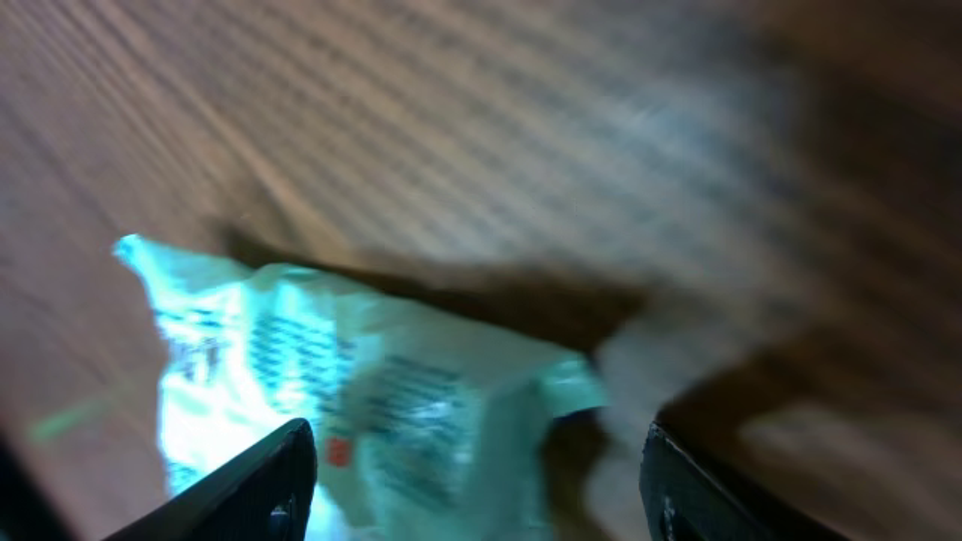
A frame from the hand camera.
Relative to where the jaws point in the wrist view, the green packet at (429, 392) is 1 cm up.
